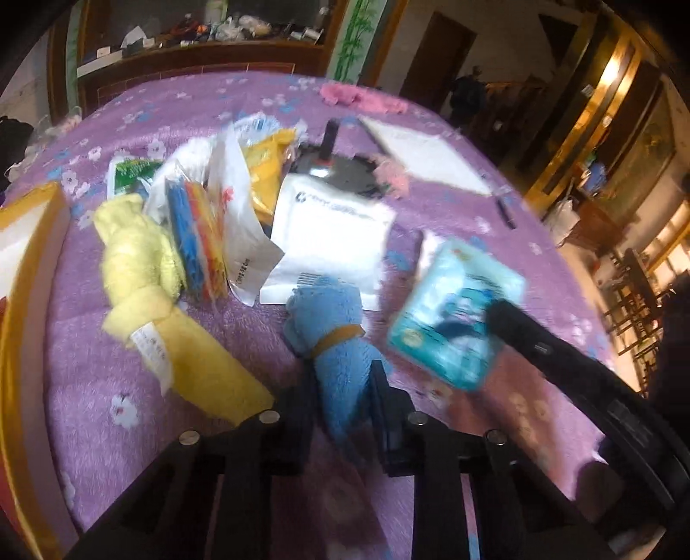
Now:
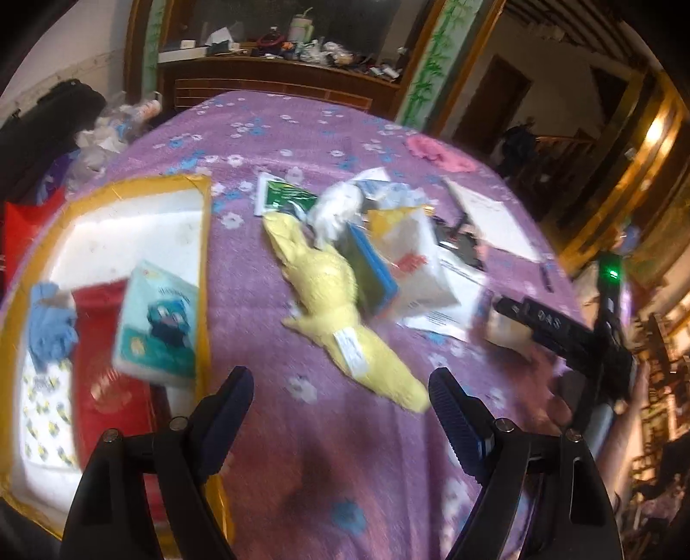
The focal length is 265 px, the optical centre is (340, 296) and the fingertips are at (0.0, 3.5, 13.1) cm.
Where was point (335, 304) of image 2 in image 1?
[126, 292]
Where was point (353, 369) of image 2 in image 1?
[163, 379]
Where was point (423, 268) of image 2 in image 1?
[229, 208]
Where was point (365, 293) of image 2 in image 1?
[185, 269]
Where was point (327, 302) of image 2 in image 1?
[118, 292]
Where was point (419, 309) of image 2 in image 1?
[251, 274]
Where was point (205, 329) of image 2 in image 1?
[8, 350]
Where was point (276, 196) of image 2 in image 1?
[125, 178]
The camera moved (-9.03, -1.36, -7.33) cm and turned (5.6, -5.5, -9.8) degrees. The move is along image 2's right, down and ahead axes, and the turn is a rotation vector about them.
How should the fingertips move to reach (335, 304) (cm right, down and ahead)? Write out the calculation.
Same point in image 1: (126, 292)
Lens distortion: too large to triangulate
Depth ≈ 18.2 cm
Right of the camera = (x - centre x) * depth / focal length = (335 - 340) * 18.2 / 265 = -0.3 cm
Down from the camera = (y - centre y) * depth / focal length = (304 - 296) * 18.2 / 265 = 0.5 cm
From the fingertips = (right, down, depth) - fingertips = (-0.3, 0.5, 18.2) - (0.0, 3.5, 13.1) = (-0.3, -3.0, 5.1) cm
Is that point where the fingertips would close? no
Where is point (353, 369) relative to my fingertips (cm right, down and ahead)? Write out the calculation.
Same point in image 1: (163, 379)
Lens distortion: too large to triangulate
Depth ≈ 18.0 cm
Right of the camera = (x - centre x) * depth / focal length = (353 - 340) * 18.0 / 265 = 0.9 cm
Down from the camera = (y - centre y) * depth / focal length = (369 - 296) * 18.0 / 265 = 5.0 cm
From the fingertips = (right, down, depth) - fingertips = (0.9, 5.0, 18.0) - (0.0, 3.5, 13.1) = (0.9, 1.5, 4.9) cm
Is that point where the fingertips would close? no
